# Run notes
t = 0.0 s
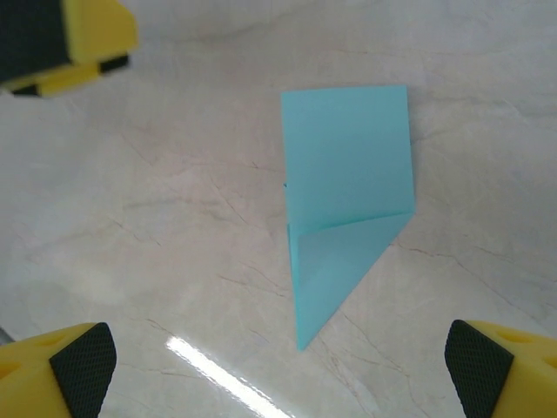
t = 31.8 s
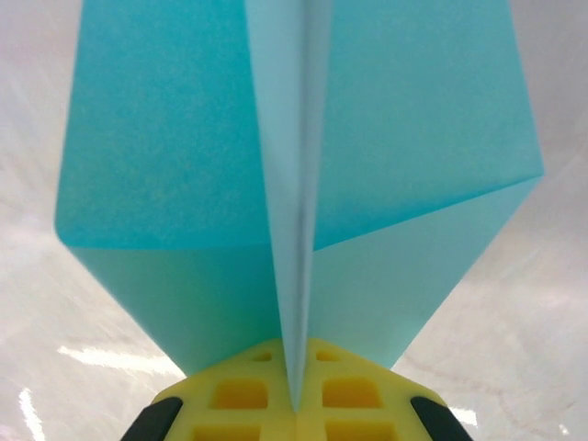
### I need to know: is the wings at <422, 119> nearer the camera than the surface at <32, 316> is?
Yes.

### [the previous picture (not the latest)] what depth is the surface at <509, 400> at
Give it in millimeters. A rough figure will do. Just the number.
70

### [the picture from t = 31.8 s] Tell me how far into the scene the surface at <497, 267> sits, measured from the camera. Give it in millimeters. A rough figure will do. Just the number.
108

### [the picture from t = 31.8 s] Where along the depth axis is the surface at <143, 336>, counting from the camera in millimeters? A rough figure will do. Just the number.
134

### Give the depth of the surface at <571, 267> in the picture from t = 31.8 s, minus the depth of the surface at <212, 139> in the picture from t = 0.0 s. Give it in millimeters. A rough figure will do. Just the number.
-215

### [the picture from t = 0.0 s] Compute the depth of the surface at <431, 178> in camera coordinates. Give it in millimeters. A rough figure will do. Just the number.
253

